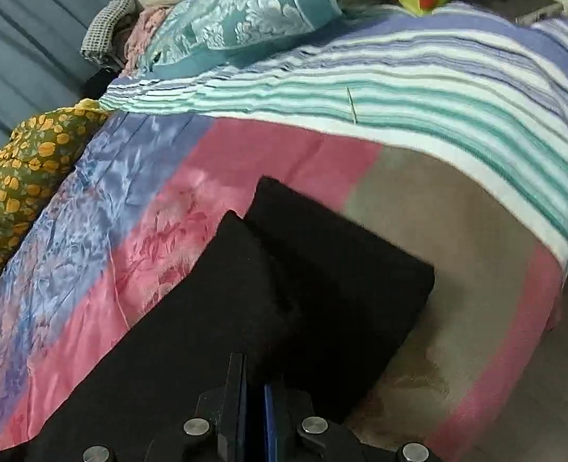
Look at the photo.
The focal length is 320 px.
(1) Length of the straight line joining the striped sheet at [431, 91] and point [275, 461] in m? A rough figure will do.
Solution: ~0.22 m
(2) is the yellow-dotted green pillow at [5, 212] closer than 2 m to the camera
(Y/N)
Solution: Y
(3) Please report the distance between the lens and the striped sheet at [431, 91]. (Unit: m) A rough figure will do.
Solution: ~0.19 m
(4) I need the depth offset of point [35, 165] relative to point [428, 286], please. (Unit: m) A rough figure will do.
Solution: ~0.59 m
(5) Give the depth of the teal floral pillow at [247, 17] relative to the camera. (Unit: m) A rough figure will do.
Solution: ~0.34 m
